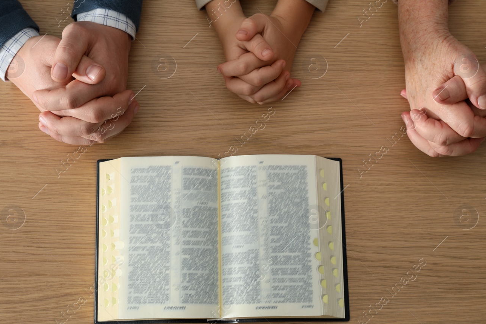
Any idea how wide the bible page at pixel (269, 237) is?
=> ~12 cm
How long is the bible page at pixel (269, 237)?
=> ~19 cm
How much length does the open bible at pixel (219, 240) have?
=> ~30 cm
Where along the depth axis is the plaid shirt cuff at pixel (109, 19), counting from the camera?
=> ~70 cm
